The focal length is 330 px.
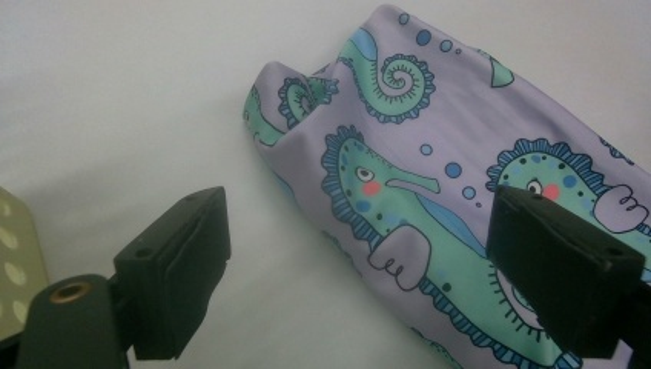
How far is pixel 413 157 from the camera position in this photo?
6.93 inches

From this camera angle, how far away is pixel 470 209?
0.541 feet

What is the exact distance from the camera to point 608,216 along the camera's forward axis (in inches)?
6.68

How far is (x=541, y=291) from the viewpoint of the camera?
0.248 ft

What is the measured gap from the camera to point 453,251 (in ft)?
0.476

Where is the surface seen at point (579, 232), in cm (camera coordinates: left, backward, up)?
(-5.4, -7.1, -1.0)

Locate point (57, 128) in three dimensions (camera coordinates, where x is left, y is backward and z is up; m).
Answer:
(0.139, -0.171, 0.029)

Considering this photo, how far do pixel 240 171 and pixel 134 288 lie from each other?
112 mm

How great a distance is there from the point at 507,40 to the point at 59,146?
29.7 centimetres

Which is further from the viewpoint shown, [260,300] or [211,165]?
[211,165]

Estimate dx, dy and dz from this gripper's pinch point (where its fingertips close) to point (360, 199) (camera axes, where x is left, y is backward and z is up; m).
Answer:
(-0.006, -0.035, 0.001)

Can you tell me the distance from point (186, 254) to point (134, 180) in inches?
4.39

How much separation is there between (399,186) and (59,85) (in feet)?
0.633

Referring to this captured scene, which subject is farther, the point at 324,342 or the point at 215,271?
the point at 324,342

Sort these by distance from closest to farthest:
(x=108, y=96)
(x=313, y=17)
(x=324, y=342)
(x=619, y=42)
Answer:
(x=324, y=342)
(x=108, y=96)
(x=313, y=17)
(x=619, y=42)

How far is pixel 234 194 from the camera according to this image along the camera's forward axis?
0.166 meters

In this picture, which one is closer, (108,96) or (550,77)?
(108,96)

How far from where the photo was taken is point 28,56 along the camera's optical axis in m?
0.190

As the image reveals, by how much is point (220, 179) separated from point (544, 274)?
14.1cm

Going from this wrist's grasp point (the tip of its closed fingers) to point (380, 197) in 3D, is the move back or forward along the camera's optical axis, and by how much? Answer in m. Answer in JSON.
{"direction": "forward", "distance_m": 0.038}

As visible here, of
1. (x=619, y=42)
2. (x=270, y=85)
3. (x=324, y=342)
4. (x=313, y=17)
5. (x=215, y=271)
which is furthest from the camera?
(x=619, y=42)

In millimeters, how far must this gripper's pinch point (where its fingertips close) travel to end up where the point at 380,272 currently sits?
42

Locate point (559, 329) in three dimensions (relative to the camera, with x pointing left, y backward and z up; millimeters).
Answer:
(-50, -71, -31)

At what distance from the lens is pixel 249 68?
0.205m

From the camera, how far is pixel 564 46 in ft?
0.831

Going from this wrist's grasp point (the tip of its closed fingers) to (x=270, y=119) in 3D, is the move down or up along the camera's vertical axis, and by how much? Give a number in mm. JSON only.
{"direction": "up", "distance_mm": 38}

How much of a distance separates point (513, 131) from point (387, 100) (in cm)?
7.1
